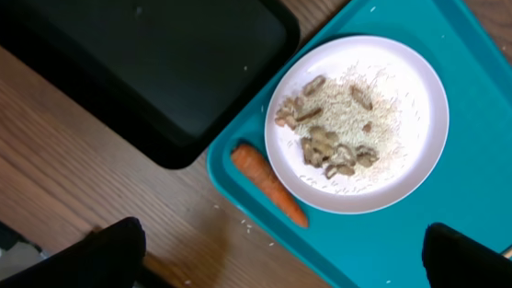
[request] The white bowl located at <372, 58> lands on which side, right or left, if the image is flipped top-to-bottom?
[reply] right
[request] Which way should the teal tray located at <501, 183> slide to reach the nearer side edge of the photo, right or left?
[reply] right
